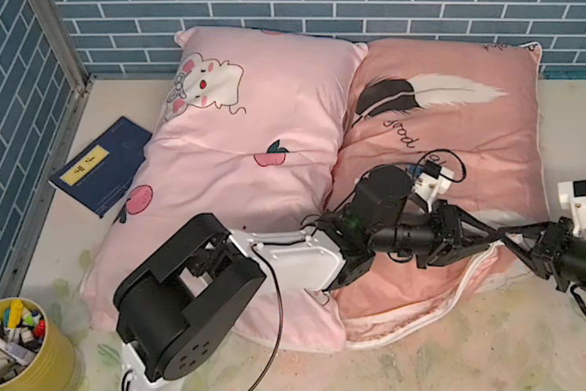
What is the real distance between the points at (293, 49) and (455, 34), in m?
0.34
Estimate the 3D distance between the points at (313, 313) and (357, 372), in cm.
12.0
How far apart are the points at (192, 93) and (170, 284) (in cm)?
55.4
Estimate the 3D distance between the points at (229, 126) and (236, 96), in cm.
6.5
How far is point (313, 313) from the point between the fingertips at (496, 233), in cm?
28.6
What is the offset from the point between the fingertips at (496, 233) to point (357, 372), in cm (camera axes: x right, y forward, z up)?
-19.7, 3.4, -21.3
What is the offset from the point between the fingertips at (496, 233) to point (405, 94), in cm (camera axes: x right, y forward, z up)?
-9.4, 27.3, 21.3
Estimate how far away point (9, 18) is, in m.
1.01
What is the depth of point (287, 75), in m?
1.06
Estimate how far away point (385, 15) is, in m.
1.15
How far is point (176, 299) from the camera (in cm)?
52.1
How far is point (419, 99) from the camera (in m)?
1.09
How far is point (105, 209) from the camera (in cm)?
101.7
